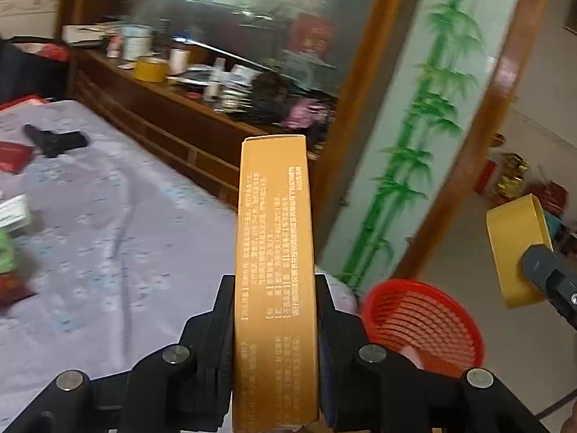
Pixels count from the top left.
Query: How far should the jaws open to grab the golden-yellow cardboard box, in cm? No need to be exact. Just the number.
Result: 2
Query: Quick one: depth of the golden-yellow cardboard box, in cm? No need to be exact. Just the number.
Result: 8
